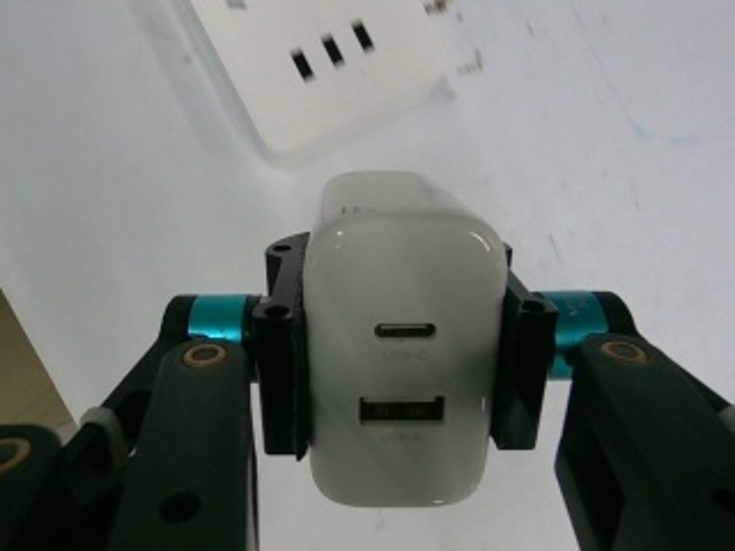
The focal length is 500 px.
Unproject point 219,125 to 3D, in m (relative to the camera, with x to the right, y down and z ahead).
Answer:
(-0.068, -0.069, 0.223)

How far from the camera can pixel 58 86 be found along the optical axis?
21.2 centimetres

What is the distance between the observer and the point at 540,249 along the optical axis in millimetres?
246

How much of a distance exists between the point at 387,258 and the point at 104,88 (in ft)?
0.652

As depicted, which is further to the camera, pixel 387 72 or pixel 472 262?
pixel 387 72

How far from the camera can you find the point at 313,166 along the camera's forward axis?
22.9 centimetres

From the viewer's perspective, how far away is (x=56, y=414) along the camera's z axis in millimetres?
335

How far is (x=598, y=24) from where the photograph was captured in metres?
0.251

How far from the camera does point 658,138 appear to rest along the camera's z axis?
255 millimetres

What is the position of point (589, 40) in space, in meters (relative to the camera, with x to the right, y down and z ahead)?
(0.108, -0.115, 0.250)

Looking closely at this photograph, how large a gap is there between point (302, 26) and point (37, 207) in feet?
0.458

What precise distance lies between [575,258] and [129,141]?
0.709ft

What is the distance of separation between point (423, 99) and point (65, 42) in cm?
16.4

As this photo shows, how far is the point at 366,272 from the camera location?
0.081 meters

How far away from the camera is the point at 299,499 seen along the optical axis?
9.00 inches

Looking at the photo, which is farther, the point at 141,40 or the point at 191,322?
the point at 141,40

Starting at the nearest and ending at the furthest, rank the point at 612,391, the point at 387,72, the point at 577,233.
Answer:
the point at 612,391, the point at 387,72, the point at 577,233
